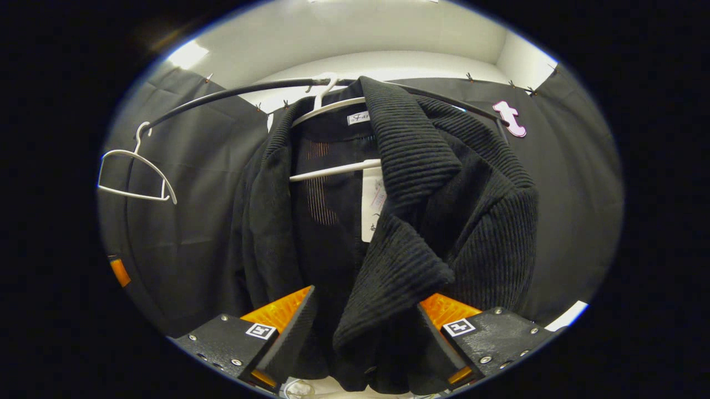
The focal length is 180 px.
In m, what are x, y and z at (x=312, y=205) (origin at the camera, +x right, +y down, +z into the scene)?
(-0.048, 0.003, 0.188)

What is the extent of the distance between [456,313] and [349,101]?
251 mm

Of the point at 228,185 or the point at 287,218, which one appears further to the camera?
the point at 228,185

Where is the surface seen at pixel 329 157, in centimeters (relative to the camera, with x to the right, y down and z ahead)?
(-3.0, -6.0, 19.4)

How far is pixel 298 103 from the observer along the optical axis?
0.200 meters

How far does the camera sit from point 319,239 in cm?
18.5

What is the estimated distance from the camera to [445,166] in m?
0.091

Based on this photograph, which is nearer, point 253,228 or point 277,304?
point 277,304

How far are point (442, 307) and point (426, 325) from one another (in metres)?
0.022

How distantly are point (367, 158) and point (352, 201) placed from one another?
5.2 cm

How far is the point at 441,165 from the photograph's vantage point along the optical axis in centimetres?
9.1

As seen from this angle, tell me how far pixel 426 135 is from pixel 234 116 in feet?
3.900

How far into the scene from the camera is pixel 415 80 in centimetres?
80.1

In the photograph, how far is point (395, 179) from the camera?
0.100m

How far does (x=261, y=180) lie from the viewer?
0.571 ft

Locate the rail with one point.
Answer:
[222, 93]

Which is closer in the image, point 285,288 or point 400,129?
point 400,129

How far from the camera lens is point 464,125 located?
120mm
